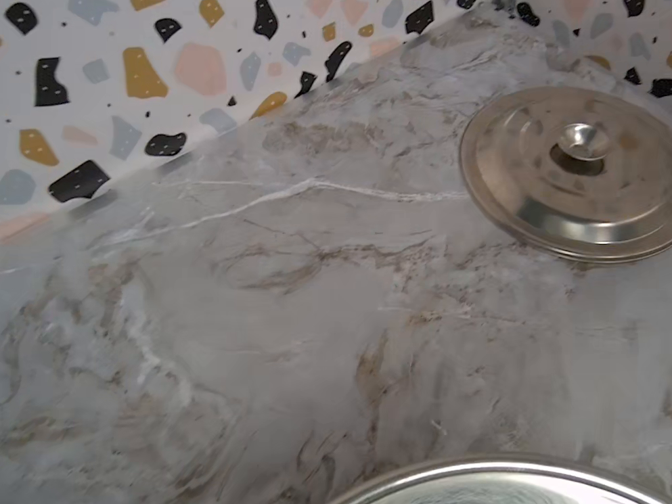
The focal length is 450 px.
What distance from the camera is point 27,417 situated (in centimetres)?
37.9

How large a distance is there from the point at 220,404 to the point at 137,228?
209 millimetres

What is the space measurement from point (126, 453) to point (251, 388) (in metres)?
0.100

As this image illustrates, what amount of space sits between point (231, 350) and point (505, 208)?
0.298 metres

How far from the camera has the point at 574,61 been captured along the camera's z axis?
0.613 metres

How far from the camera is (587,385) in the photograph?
34.4cm

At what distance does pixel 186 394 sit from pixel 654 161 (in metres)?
0.520

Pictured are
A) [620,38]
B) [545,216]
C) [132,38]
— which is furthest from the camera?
[620,38]

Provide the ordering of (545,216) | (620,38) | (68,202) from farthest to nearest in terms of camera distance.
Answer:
(620,38) → (68,202) → (545,216)

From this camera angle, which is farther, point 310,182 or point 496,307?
point 310,182

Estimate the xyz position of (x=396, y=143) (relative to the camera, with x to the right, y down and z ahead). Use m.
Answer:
(0.073, -0.112, 0.540)

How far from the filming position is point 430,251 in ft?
1.451

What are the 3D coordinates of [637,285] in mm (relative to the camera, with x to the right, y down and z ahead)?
(285, 30, 398)

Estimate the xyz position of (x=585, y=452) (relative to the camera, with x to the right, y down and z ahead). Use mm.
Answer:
(192, 144, 313)

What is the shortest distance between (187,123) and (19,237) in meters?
0.201

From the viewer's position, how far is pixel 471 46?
0.650 metres

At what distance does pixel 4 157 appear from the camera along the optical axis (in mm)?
485

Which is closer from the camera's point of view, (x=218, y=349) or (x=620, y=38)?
(x=218, y=349)

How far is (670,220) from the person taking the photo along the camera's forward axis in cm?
43.4

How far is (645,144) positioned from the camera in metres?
0.492

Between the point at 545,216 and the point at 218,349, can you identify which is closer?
the point at 218,349

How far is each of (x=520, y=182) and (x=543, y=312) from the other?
0.146m

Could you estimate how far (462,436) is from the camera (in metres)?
0.331
